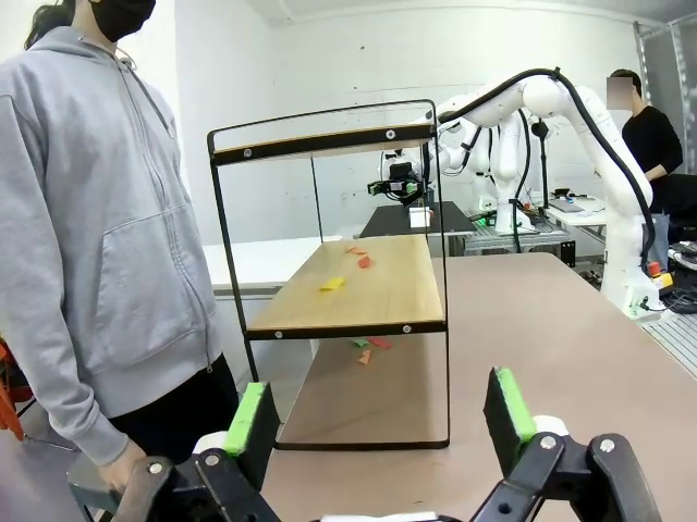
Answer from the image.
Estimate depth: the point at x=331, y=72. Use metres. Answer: Maybe 3.426 m.
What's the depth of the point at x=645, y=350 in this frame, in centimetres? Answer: 50.7 cm, roughly.
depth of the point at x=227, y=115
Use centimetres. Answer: 236.3 cm or so.
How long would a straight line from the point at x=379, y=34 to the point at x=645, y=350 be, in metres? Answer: Straight line: 3.637 m.
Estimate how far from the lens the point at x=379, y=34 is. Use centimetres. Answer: About 328.1 cm from the camera.
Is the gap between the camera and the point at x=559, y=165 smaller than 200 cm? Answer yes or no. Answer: no
